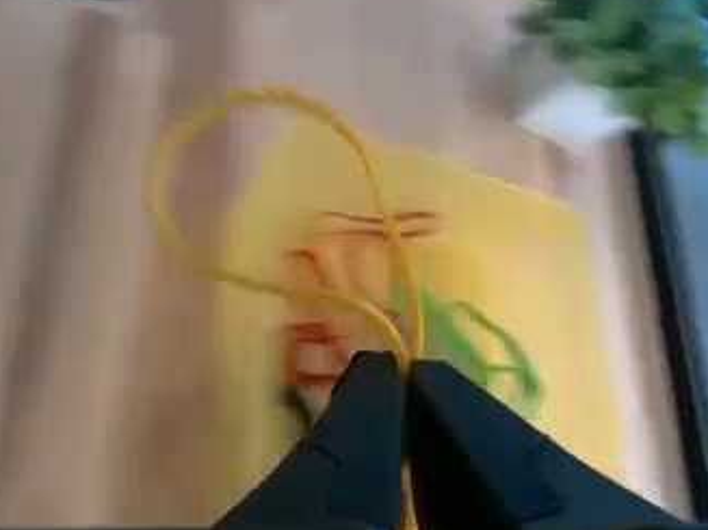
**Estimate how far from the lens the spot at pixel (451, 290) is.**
About 15.4 in

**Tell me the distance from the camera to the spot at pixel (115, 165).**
About 12.1 in

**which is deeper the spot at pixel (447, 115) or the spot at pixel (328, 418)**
The spot at pixel (447, 115)

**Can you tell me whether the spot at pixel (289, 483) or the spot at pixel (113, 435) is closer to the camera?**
The spot at pixel (289, 483)

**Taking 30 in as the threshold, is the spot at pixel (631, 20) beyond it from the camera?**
No

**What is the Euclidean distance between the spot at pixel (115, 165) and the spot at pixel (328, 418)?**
About 10.1 in

